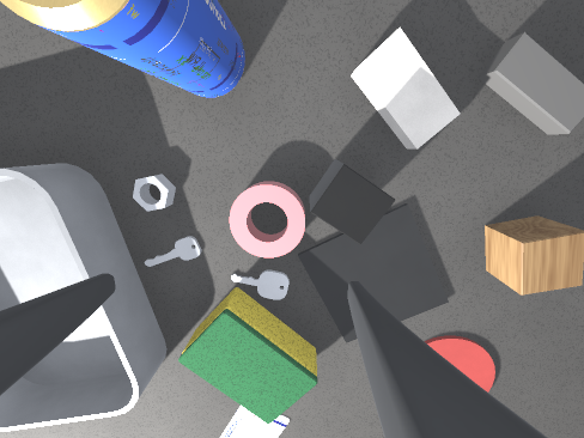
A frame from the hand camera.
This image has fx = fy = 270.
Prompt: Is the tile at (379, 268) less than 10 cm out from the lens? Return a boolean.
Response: False

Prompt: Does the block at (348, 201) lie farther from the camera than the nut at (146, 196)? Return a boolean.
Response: False

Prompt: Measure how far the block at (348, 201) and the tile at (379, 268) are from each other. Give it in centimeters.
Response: 9.2 cm.

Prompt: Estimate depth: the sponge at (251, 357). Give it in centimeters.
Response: 22.0 cm.

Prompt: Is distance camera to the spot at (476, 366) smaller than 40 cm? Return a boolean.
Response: True

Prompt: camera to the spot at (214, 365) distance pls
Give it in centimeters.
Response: 22.4 cm.

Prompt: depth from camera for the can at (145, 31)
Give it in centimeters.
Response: 9.4 cm.

